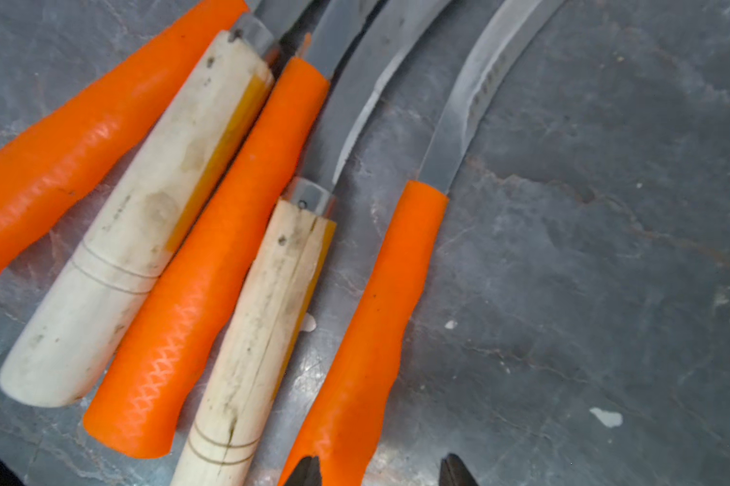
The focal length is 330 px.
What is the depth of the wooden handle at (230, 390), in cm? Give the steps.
Actual span ≈ 2.2 cm
Opposite edges: (208, 382), (271, 405)
Span in the image = sqrt((271 - 208)^2 + (405 - 382)^2) = 67 px
Distance = focal length * actual span / span in the image = 330 * 2.2 / 67 = 10.8 cm
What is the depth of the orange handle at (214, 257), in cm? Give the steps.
Actual span ≈ 14.5 cm
Opposite edges: (118, 451), (310, 65)
Span in the image = sqrt((310 - 118)^2 + (451 - 65)^2) = 431 px
Distance = focal length * actual span / span in the image = 330 * 14.5 / 431 = 11.1 cm
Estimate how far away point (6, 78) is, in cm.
13.1
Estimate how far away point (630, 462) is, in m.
0.118
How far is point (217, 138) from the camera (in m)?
0.108
